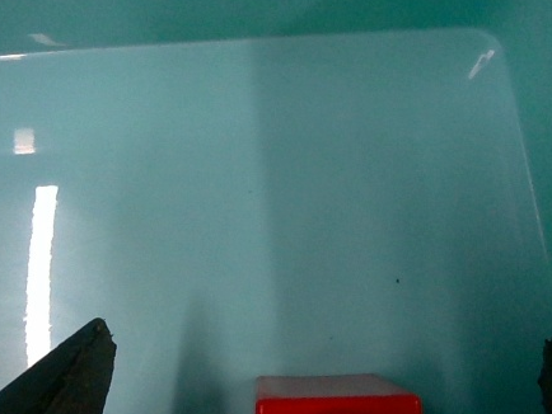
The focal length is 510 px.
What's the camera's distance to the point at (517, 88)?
5.5 inches

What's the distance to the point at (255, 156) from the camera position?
5.4 inches

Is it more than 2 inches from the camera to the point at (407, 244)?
yes

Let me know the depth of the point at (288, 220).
5.2 inches

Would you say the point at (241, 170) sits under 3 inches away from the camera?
no

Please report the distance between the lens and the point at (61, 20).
5.1 inches

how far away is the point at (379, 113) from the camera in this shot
5.5 inches

